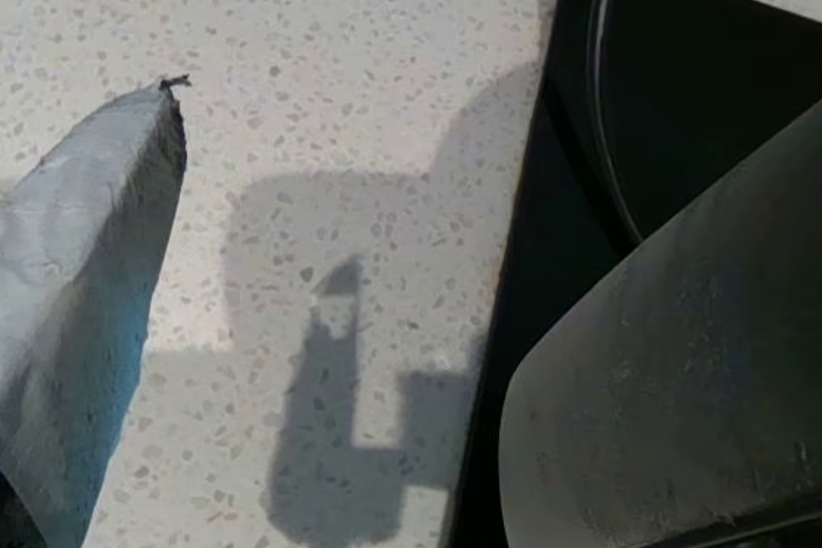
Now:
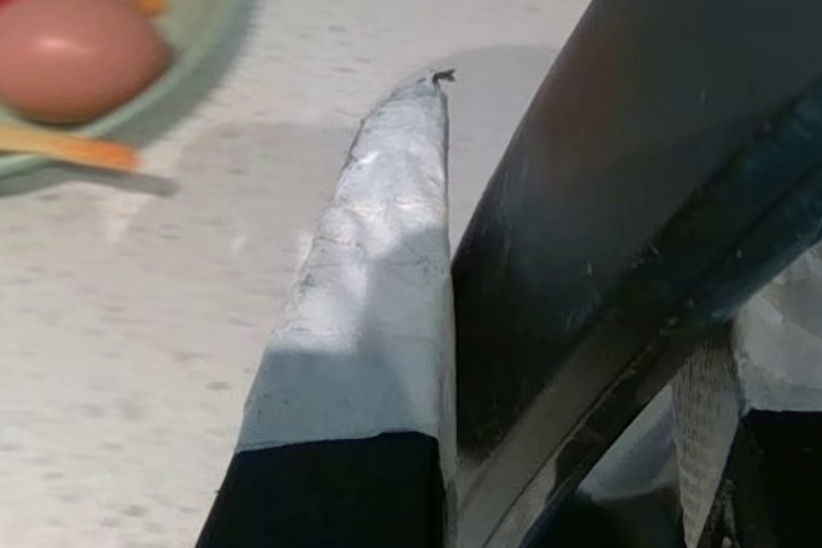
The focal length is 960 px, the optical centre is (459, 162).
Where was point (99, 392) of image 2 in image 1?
out of view
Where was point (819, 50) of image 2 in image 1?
on the gripper
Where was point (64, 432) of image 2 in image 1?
out of view
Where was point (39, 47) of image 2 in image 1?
out of view
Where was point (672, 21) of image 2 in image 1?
on the gripper
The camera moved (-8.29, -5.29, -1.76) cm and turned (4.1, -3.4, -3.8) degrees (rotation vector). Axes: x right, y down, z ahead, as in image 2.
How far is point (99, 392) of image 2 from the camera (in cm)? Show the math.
Match in image 1: out of view, so can't triangulate
Depth ≈ 28.8 cm
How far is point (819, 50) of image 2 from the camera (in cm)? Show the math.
Match in image 1: it moves with the camera, so can't triangulate
Depth ≈ 7.6 cm
